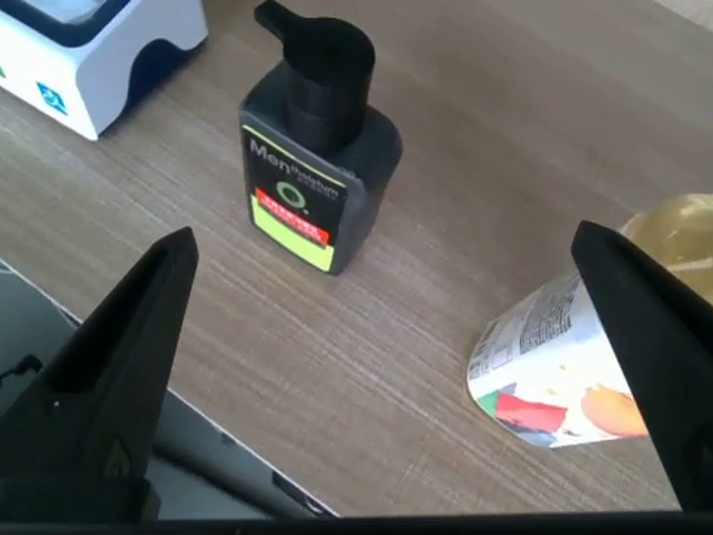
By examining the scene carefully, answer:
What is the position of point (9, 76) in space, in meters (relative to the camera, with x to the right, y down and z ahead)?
(-0.205, -0.113, 0.277)

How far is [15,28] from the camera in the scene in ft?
0.81

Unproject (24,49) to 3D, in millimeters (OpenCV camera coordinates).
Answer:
(-180, -118, 253)

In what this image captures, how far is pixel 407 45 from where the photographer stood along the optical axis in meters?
0.35

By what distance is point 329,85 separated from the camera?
17.4 centimetres

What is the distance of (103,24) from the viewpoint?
263 mm

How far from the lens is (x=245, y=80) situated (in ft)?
1.06

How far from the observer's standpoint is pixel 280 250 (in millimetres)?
289

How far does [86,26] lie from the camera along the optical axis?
260 mm

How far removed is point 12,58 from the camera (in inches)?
10.32

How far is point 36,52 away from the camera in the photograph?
0.25 m
